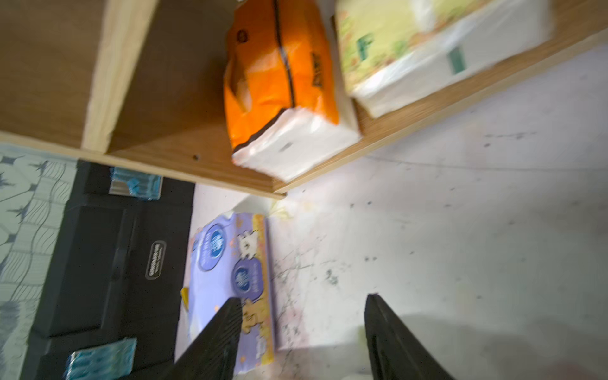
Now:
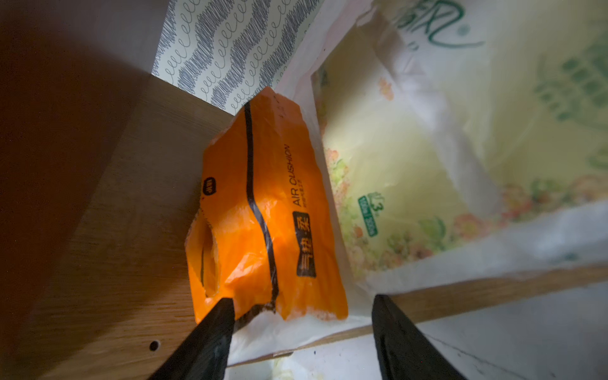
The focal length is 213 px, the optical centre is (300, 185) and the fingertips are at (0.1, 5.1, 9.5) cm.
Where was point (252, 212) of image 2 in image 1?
[279, 53]
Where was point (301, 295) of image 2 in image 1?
[313, 99]
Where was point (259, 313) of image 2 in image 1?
[285, 111]
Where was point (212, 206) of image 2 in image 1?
[245, 51]
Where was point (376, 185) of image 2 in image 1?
[370, 28]
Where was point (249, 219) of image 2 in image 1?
[276, 60]
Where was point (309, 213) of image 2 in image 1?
[320, 57]
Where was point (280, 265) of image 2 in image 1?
[298, 88]
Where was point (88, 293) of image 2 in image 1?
[148, 108]
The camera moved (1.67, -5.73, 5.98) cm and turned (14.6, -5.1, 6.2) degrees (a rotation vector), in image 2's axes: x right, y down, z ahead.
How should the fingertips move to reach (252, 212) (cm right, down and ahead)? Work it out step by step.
In image 1: (279, 53)
Lens distortion: small, but non-square pixels can throw off triangulation
Depth: about 10.7 cm
Right of the camera: about -2.4 cm
Down from the camera: about 1.2 cm
Offset = (right, down, depth) - fingertips = (-2.4, 1.2, 10.7) - (0.1, 5.1, 9.5) = (-2.5, -3.9, 1.2) cm
Is that point where the fingertips would close? no
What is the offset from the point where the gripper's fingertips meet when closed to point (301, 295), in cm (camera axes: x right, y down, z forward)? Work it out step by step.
In image 1: (313, 99)
Lens distortion: small, but non-square pixels can throw off triangulation
Depth: about 8.4 cm
Right of the camera: about 0.0 cm
Down from the camera: about 4.0 cm
Offset = (right, down, depth) - fingertips = (0.0, 4.0, 8.4) - (0.1, 5.1, 9.5) = (-0.1, -1.1, -1.1) cm
Is that point where the fingertips would close? maybe
